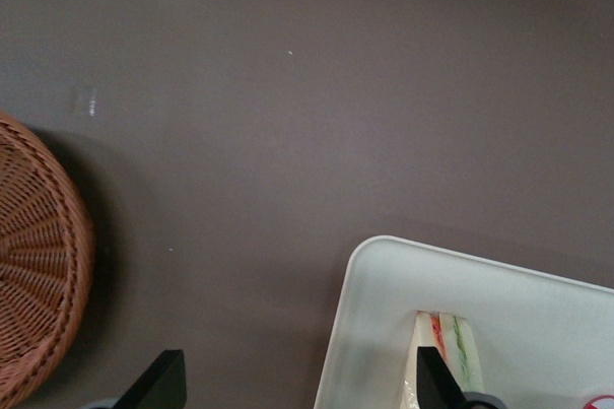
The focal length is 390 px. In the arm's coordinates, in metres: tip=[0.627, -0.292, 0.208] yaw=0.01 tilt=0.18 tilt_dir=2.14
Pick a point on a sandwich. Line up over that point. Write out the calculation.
Sandwich: pixel (452, 342)
Where the gripper would land: (335, 262)
Gap right in the image: about 0.102 m
Gap up in the image: about -0.066 m
Image right, in the arm's axes = (cos(yaw), sin(yaw)) = (cos(0.01), sin(0.01)) = (1.000, 0.010)
Image up, in the arm's axes = (-sin(yaw), cos(yaw)) = (-0.010, 1.000)
Move = gap right * image right + gap up * image up = 0.102 * (1.000, 0.010) + (-0.066) * (-0.010, 1.000) = (0.103, -0.065) m
Goal = tip + move = (0.627, -0.292) + (0.103, -0.065) = (0.730, -0.357) m
Length of the move = sqrt(0.103^2 + (-0.065)^2) = 0.122 m
Already lined up (within 0.02 m)? 0.122 >= 0.02, so no
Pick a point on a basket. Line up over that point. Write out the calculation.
Basket: pixel (36, 275)
Where the gripper would land: (335, 262)
Gap right in the image: about -0.293 m
Gap up in the image: about -0.012 m
Image right, in the arm's axes = (cos(yaw), sin(yaw)) = (cos(0.01), sin(0.01)) = (1.000, 0.010)
Image up, in the arm's axes = (-sin(yaw), cos(yaw)) = (-0.010, 1.000)
Move = gap right * image right + gap up * image up = -0.293 * (1.000, 0.010) + (-0.012) * (-0.010, 1.000) = (-0.293, -0.015) m
Goal = tip + move = (0.627, -0.292) + (-0.293, -0.015) = (0.334, -0.307) m
Length of the move = sqrt((-0.293)^2 + (-0.015)^2) = 0.293 m
Already lined up (within 0.02 m)? 0.293 >= 0.02, so no
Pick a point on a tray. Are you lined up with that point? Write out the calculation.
Tray: pixel (548, 300)
Where the gripper would land: (335, 262)
Gap right in the image: about 0.192 m
Gap up in the image: about -0.034 m
Image right, in the arm's axes = (cos(yaw), sin(yaw)) = (cos(0.01), sin(0.01)) = (1.000, 0.010)
Image up, in the arm's axes = (-sin(yaw), cos(yaw)) = (-0.010, 1.000)
Move = gap right * image right + gap up * image up = 0.192 * (1.000, 0.010) + (-0.034) * (-0.010, 1.000) = (0.192, -0.032) m
Goal = tip + move = (0.627, -0.292) + (0.192, -0.032) = (0.819, -0.324) m
Length of the move = sqrt(0.192^2 + (-0.032)^2) = 0.195 m
Lined up (within 0.02 m)? 0.195 >= 0.02, so no
